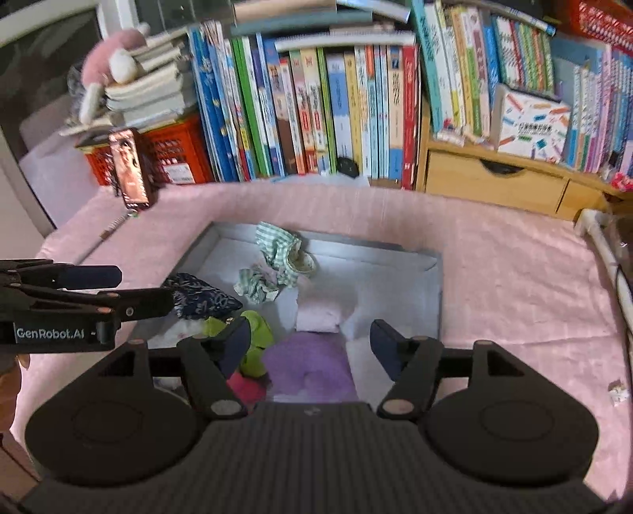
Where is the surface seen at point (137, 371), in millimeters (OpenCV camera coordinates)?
(-48, 33, 66)

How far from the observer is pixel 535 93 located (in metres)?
0.28

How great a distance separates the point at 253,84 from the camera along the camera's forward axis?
1.324ft

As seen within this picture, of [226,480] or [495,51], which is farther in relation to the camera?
[495,51]

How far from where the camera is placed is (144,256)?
394mm

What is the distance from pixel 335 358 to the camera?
22.3 centimetres

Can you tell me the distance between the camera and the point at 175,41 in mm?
352

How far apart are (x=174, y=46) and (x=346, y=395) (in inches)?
21.07

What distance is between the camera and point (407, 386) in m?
0.07

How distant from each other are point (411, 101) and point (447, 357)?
36.9cm

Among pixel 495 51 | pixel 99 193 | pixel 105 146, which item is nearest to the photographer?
pixel 495 51

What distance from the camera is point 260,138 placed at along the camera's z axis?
18.63 inches

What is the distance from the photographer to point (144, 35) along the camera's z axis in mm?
418

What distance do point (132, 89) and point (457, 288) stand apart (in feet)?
1.91

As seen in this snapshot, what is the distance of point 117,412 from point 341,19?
1.453 ft

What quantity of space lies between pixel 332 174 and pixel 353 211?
0.12 metres

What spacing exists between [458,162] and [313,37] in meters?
0.27

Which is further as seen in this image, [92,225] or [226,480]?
[92,225]

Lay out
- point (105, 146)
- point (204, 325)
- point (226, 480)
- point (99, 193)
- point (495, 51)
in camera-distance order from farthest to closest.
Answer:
point (99, 193), point (105, 146), point (495, 51), point (204, 325), point (226, 480)

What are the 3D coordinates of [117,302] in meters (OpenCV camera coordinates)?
(-0.105, 0.028, 0.132)

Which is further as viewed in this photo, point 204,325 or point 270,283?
point 270,283

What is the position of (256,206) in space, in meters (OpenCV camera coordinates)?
(-0.088, -0.070, 0.450)

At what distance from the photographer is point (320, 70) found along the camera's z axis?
37.8 cm
